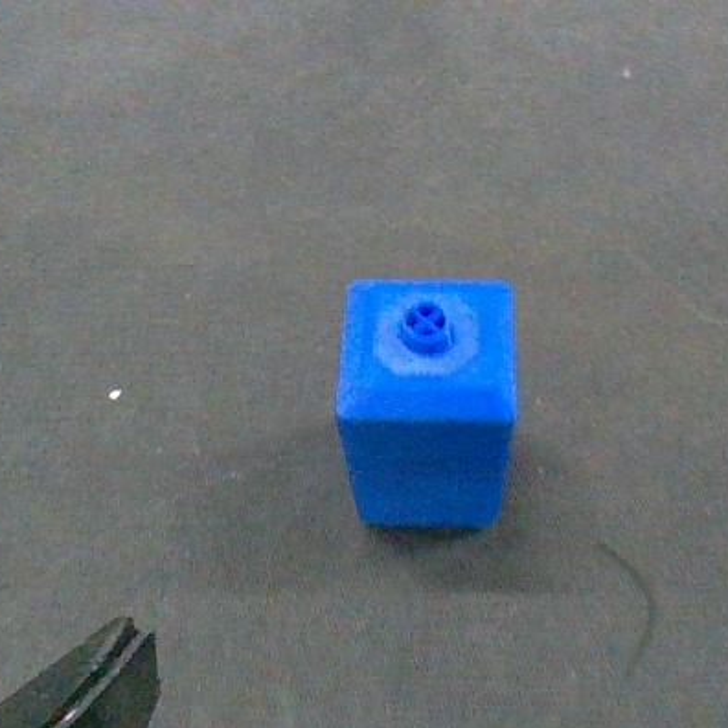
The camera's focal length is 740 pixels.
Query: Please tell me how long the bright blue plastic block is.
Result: about 7.7 centimeters
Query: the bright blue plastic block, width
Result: about 4.6 centimeters
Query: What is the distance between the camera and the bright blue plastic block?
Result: about 19.5 centimeters
